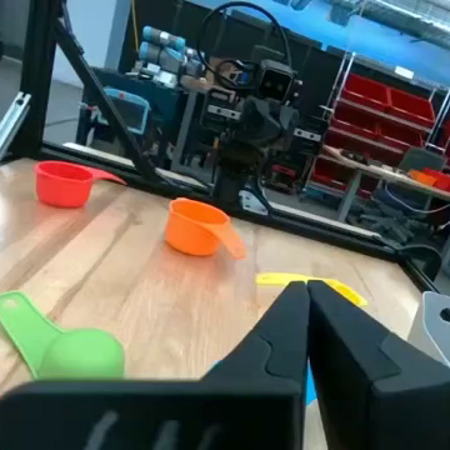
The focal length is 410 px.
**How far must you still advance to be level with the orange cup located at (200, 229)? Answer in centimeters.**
39.1

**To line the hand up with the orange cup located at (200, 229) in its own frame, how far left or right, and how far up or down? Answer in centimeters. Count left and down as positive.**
[+9.3, +12.9]

